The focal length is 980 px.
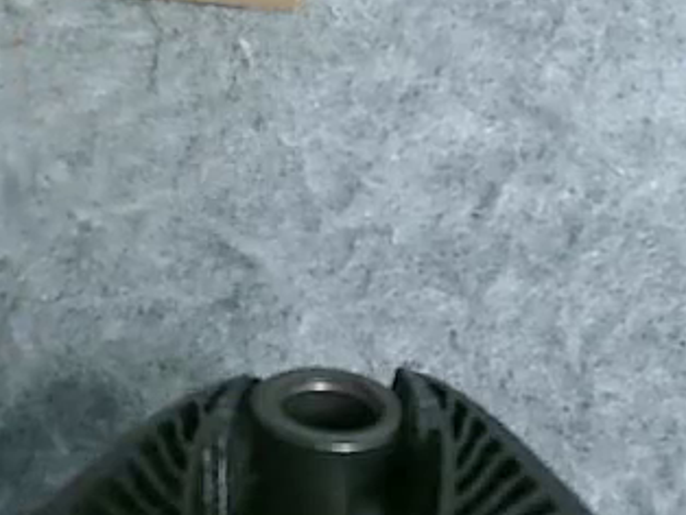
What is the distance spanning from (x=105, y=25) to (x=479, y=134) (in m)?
0.090

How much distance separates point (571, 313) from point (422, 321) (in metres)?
0.030

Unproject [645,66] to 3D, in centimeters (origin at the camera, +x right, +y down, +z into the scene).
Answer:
(7.0, -4.4, 22.5)

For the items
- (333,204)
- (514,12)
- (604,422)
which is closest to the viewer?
(604,422)

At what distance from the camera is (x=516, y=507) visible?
3.97 inches

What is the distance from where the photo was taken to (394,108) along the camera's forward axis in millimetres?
219

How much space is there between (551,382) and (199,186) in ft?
0.271

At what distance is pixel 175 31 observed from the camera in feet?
0.751

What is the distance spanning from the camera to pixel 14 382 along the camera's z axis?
0.186 m

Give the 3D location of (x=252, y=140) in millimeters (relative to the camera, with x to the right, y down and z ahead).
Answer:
(-20, -25, 214)

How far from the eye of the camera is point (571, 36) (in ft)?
0.753

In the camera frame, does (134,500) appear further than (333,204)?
No

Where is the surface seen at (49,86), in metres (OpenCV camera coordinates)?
(-0.065, -0.038, 0.221)

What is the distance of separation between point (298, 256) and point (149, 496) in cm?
10.0

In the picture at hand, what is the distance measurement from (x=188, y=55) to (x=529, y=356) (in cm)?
10.3

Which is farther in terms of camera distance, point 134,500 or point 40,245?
point 40,245

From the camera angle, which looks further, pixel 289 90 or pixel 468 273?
pixel 289 90

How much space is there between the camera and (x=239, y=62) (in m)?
0.224

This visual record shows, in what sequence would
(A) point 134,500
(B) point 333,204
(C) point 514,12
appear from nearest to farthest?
(A) point 134,500
(B) point 333,204
(C) point 514,12

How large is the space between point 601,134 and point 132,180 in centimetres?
10.3

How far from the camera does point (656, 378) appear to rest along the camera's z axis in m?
0.188

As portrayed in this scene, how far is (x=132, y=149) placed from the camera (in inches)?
8.35

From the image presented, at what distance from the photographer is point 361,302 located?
19.5cm
